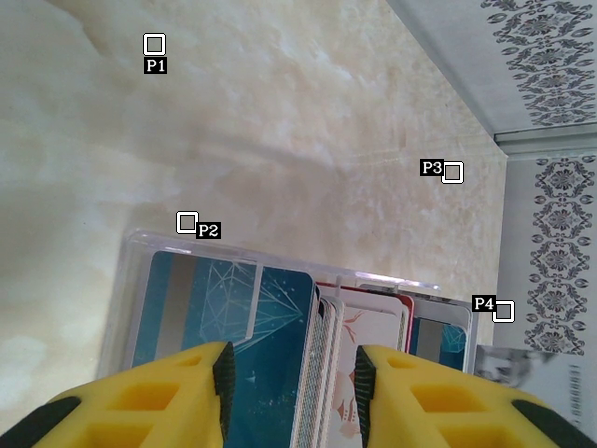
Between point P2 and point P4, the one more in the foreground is point P2.
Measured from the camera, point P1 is 125 millimetres away.
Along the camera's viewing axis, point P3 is 366 millimetres out.
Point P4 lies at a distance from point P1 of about 611 millimetres.
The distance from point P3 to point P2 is 307 millimetres.
